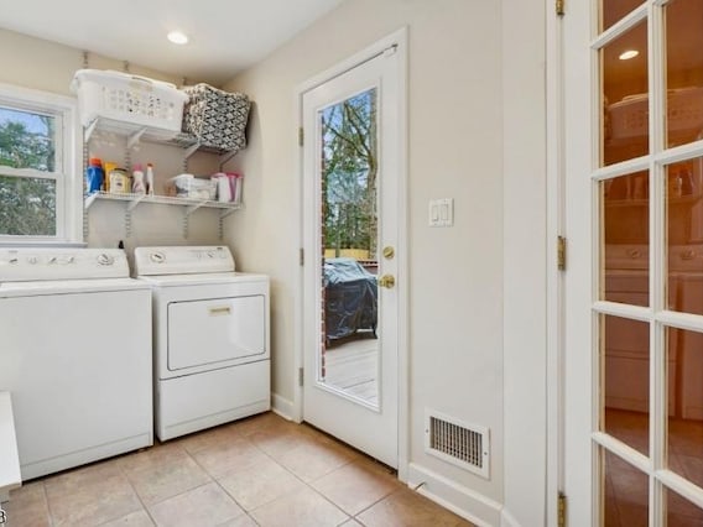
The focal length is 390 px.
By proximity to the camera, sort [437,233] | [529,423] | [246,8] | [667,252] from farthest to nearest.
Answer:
[246,8] → [437,233] → [529,423] → [667,252]

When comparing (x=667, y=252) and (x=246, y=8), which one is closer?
(x=667, y=252)

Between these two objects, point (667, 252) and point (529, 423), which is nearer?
point (667, 252)

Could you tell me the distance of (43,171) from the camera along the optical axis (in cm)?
255

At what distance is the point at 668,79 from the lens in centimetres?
94

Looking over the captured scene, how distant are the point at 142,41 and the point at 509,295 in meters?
2.69

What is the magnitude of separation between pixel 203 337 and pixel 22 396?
87cm

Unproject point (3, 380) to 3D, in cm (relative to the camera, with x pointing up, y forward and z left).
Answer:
(-54, 174, 160)

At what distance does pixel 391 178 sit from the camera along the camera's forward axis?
6.36 feet

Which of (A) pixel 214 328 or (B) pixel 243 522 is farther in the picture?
(A) pixel 214 328

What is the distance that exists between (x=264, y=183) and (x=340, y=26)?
1114 mm

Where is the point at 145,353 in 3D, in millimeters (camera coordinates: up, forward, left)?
(-499, 2145, 1147)

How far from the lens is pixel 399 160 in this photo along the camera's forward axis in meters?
1.88

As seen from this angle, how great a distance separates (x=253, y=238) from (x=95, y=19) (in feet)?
5.26

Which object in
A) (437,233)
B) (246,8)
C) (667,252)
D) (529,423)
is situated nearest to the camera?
(667,252)

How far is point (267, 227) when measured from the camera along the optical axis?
109 inches

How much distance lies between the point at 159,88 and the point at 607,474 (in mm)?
2945

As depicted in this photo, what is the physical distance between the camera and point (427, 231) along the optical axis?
5.88 feet

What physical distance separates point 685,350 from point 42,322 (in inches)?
95.1

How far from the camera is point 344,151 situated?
2.24 m

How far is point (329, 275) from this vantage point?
2366mm

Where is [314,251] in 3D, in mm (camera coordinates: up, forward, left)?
(72, 2411, 227)

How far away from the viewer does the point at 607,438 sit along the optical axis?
111 cm
